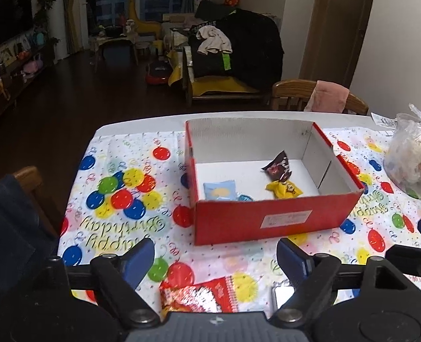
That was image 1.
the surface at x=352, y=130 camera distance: 0.689 meters
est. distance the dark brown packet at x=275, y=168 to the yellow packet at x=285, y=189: 0.060 meters
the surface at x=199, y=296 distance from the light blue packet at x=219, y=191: 0.212 meters
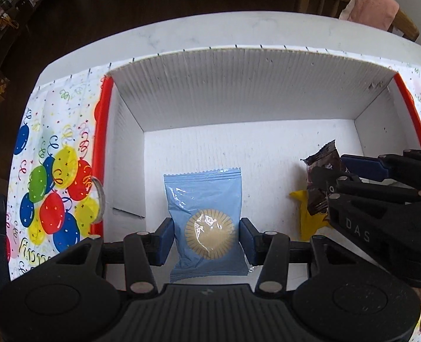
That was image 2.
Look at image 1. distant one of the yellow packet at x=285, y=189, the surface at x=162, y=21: the surface at x=162, y=21
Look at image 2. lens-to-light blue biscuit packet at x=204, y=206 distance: 0.150 meters
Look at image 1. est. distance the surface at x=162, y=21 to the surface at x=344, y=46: 3.300 meters
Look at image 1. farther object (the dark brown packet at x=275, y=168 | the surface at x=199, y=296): the dark brown packet at x=275, y=168
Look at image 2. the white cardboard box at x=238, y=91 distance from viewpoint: 0.195 meters
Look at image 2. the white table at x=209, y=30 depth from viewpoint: 0.299 meters
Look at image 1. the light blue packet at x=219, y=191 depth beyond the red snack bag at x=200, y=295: 0.165 meters
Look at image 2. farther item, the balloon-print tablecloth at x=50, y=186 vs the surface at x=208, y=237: the balloon-print tablecloth at x=50, y=186
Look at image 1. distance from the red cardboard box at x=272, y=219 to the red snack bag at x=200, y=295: 0.154 meters
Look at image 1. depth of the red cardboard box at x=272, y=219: 0.364 meters
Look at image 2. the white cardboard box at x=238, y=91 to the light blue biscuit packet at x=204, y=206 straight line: 0.112 meters
